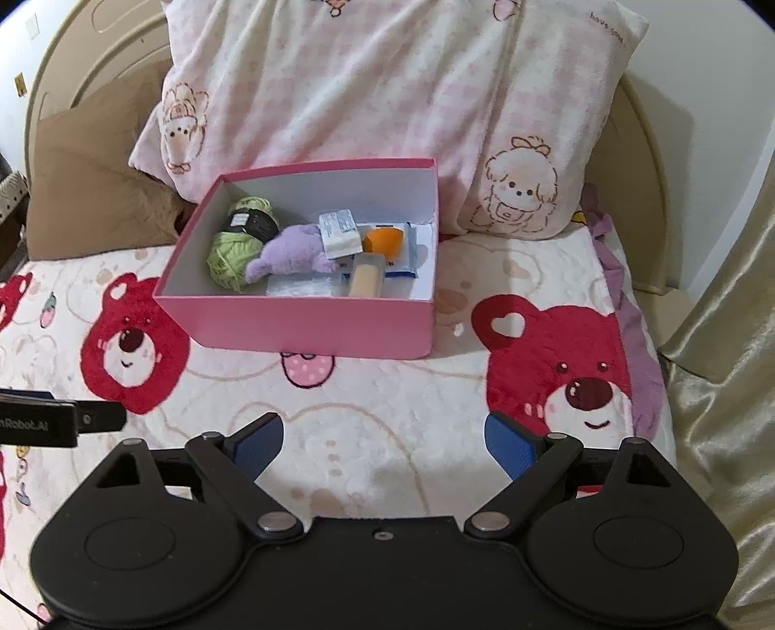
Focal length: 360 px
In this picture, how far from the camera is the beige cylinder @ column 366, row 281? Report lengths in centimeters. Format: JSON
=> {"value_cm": 37.7}
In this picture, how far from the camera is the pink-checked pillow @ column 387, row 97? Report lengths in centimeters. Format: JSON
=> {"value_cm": 35.6}
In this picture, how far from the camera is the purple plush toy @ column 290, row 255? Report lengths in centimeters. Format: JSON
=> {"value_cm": 37.4}
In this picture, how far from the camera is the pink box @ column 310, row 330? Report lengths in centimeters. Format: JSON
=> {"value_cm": 33.2}
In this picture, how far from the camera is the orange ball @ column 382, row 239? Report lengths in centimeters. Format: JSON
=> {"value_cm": 39.0}
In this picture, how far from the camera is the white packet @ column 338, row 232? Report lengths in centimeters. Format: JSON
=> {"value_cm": 38.2}
